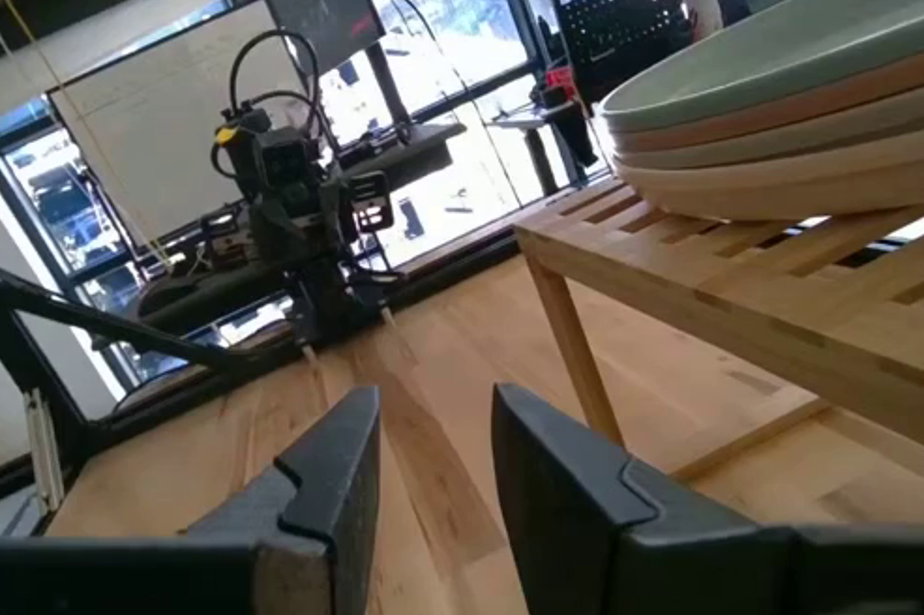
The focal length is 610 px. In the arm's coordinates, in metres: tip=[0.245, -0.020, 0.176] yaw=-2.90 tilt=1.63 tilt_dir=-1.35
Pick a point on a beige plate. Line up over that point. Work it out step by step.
Beige plate: at (898, 171)
Spot straight below the gripper: below the picture
Offset right in the picture ≈ 0.122 m
Offset up in the picture ≈ 0.050 m
Picture right, in the arm's axes = (cos(yaw), sin(yaw)) = (cos(-2.90), sin(-2.90)) = (-0.971, -0.239)
Picture up, in the arm's axes = (-sin(yaw), cos(yaw)) = (0.239, -0.971)
Move = offset right × picture right + offset up × picture up = 0.122 × (-0.971, -0.239) + 0.050 × (0.239, -0.971) = (-0.107, -0.078) m
New position = tip + move = (0.245, -0.020) + (-0.107, -0.078) = (0.138, -0.098) m
Length of the move = √((-0.107)² + (-0.078)²) = 0.132 m
Lined up already (within 0.02 m)? 0.132 ≥ 0.02, so no
